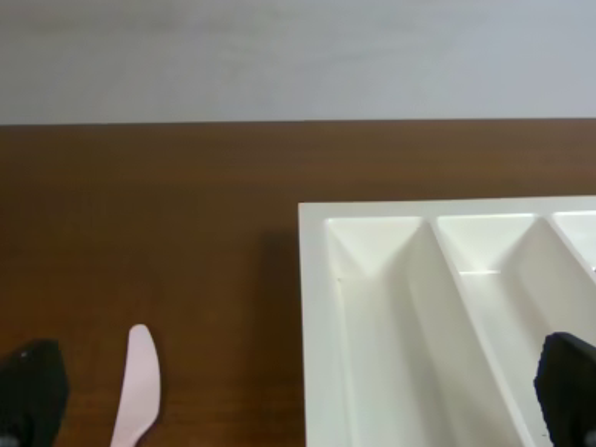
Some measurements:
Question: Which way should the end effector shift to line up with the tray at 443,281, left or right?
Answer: Right

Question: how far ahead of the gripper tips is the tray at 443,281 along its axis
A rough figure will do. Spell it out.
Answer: Seven inches

